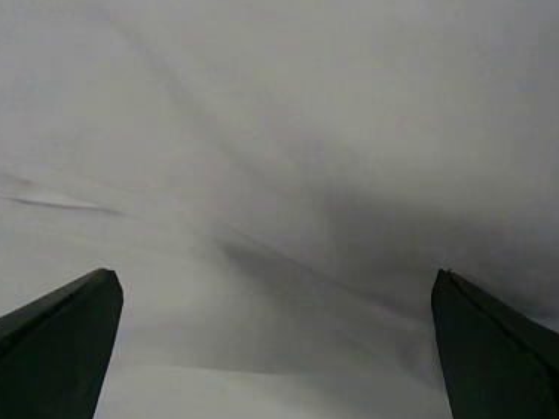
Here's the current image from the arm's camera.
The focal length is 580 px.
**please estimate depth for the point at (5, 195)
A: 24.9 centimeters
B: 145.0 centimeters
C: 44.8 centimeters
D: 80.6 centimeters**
A: 24.9 centimeters

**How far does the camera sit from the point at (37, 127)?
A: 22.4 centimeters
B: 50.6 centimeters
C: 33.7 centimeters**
A: 22.4 centimeters

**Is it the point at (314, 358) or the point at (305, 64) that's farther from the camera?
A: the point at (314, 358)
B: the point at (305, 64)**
A: the point at (314, 358)

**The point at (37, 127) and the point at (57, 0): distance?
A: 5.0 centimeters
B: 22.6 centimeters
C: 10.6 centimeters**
A: 5.0 centimeters

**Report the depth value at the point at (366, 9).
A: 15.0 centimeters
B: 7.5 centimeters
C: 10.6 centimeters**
A: 15.0 centimeters

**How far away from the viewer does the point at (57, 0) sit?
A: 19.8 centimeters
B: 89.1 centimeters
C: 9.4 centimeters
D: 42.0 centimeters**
A: 19.8 centimeters

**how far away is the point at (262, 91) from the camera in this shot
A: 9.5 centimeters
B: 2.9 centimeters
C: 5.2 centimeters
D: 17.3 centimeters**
D: 17.3 centimeters

